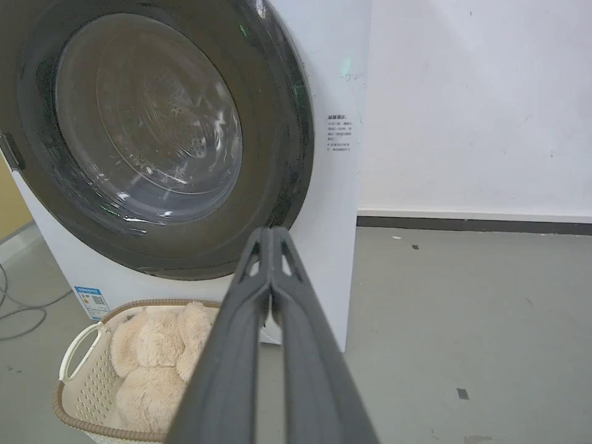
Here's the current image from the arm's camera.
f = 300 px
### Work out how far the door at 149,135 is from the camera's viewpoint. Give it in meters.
0.49

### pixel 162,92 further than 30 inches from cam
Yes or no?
No

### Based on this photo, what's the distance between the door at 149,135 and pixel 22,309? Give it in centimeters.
73

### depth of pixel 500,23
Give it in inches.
28

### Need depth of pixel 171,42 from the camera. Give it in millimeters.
379

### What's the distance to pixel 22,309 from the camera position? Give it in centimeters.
77

